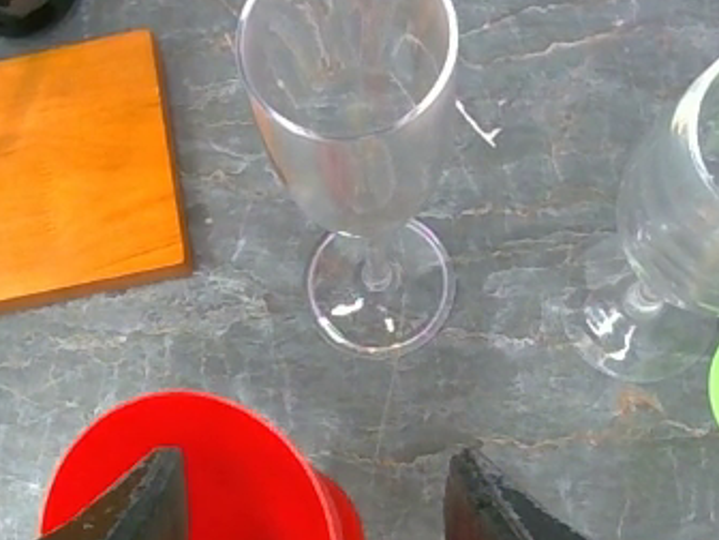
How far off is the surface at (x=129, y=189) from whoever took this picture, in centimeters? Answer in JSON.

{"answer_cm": 43}

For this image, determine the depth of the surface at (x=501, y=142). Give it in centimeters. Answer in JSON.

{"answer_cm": 44}

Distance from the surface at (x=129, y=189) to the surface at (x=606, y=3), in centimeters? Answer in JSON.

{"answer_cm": 24}

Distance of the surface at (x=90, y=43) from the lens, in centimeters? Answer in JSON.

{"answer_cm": 45}

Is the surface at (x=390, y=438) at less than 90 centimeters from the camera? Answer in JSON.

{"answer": true}

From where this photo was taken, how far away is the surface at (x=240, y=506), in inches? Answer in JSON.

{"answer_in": 10}

